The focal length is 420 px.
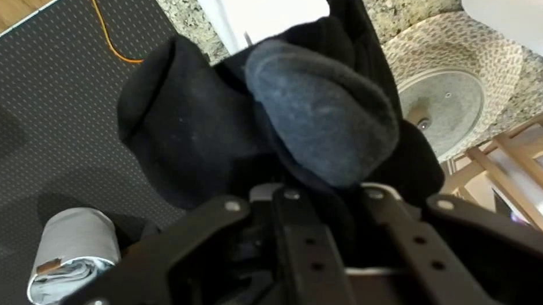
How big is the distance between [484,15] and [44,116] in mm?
1537

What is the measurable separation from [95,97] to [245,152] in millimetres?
1635

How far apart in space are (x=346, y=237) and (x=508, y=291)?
0.138 feet

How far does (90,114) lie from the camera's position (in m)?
1.652

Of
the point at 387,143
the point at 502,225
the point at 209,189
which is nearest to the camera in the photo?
the point at 502,225

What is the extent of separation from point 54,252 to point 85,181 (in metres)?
0.325

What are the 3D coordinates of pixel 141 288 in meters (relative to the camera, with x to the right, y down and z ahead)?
(-0.028, 0.029, 0.088)

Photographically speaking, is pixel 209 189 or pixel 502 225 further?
pixel 209 189

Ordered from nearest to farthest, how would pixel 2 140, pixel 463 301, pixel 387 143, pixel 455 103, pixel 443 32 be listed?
pixel 463 301 → pixel 387 143 → pixel 443 32 → pixel 455 103 → pixel 2 140

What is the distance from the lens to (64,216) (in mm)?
1881

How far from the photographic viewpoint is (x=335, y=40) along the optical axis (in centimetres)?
16.0

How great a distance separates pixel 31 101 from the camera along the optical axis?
60.93 inches

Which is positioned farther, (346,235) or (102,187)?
(102,187)

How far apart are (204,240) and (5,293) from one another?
8.428 ft

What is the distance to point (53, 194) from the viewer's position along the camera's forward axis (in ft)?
6.032

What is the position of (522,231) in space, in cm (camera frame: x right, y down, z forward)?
(6.4, 2.0, 11.5)

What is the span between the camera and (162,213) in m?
2.099

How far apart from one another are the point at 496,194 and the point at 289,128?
1.530m

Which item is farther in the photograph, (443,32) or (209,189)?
(443,32)

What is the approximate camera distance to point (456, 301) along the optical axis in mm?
80

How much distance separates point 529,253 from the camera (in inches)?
4.22

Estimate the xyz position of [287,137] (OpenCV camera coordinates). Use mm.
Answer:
(5, -5, 138)

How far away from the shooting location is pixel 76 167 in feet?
5.865
